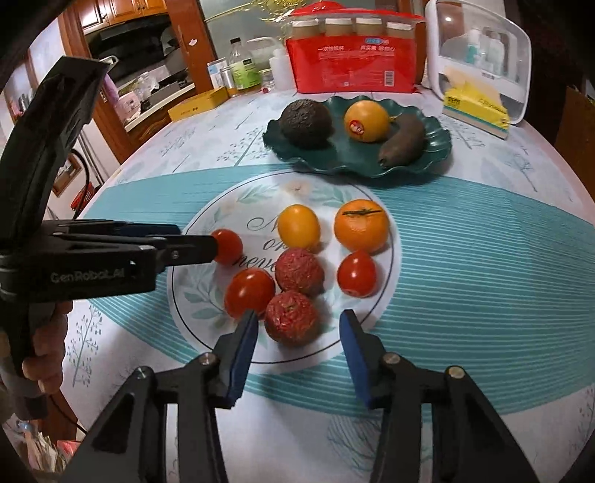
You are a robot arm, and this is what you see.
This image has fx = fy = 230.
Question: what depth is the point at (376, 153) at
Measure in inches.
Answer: About 9.0 inches.

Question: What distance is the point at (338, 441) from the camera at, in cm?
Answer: About 9.5 centimetres.

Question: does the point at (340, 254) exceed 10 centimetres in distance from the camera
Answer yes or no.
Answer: Yes.

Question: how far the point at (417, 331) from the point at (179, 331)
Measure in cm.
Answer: About 16.9 centimetres.

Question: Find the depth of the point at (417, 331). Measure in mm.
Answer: About 124 millimetres.

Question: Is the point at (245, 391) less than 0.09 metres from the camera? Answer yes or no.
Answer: No.

